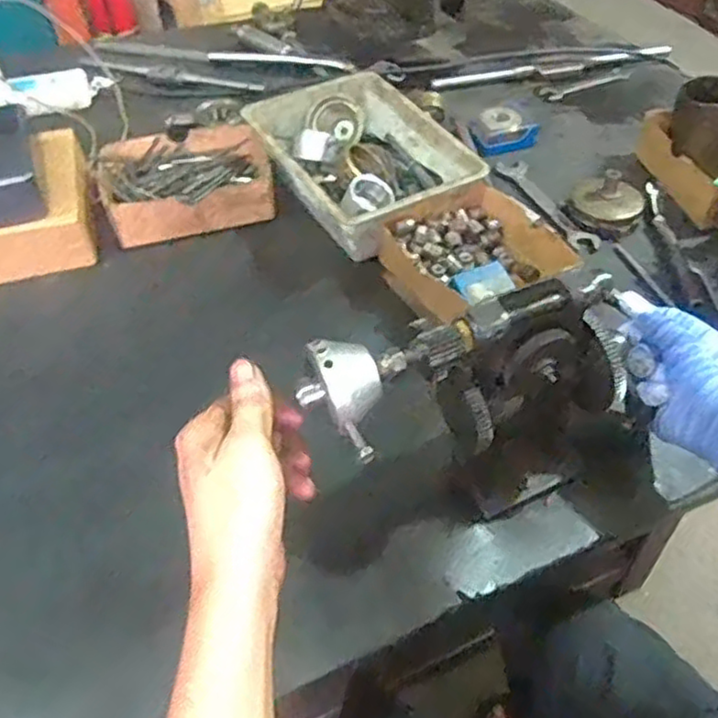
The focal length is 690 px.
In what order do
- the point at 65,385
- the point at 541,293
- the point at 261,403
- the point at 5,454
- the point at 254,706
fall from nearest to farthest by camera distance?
1. the point at 254,706
2. the point at 261,403
3. the point at 541,293
4. the point at 5,454
5. the point at 65,385

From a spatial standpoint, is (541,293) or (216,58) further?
(216,58)

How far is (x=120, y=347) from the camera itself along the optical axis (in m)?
0.649

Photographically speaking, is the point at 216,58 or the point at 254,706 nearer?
the point at 254,706

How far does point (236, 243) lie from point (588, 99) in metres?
0.552

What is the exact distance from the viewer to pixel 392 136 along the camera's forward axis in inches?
31.72

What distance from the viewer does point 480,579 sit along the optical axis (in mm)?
478

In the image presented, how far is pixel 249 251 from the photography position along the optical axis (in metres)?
0.711

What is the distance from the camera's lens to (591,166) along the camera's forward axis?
79.8 cm

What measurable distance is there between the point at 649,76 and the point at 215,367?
75.8 centimetres

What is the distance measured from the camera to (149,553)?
51.1cm

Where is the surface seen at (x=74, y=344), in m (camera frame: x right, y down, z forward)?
(-0.263, -0.015, 0.658)

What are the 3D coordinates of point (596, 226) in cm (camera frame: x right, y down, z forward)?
(25.3, -14.2, 71.2)

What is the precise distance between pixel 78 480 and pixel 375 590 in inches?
9.88

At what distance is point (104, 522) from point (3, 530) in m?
0.067

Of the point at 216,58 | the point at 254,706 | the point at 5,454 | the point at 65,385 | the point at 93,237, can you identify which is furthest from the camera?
the point at 216,58

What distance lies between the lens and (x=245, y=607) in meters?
0.318

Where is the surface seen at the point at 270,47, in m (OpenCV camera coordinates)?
(-0.126, -0.454, 0.992)

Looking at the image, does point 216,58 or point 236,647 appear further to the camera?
point 216,58

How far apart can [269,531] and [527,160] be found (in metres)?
0.620

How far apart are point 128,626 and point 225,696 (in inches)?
8.06

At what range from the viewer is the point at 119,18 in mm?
2153

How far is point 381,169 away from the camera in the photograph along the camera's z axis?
755mm
